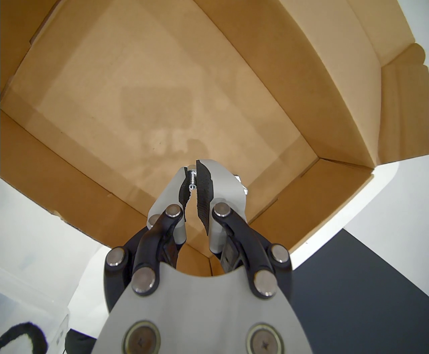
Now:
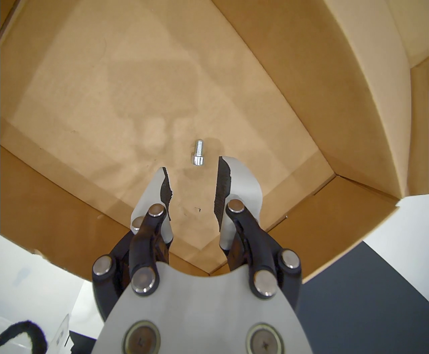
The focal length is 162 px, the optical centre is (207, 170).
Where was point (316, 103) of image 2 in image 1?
[292, 90]
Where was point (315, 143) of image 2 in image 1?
[298, 129]
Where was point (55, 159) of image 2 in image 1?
[73, 142]
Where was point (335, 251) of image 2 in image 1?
[321, 219]
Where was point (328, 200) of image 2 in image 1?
[314, 179]
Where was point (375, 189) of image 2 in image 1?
[352, 164]
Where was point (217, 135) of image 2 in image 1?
[213, 122]
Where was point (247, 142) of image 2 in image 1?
[239, 128]
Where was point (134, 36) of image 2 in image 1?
[146, 40]
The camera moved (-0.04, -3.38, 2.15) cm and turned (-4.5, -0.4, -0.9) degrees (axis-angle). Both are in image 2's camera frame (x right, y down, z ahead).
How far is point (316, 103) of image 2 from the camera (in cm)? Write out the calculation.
Same point in image 1: (292, 90)
Lens distortion: too large to triangulate
Estimated depth ~ 11.5 cm
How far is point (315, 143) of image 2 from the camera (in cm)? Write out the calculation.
Same point in image 1: (298, 129)
Lens distortion: too large to triangulate
Estimated depth ~ 15.9 cm
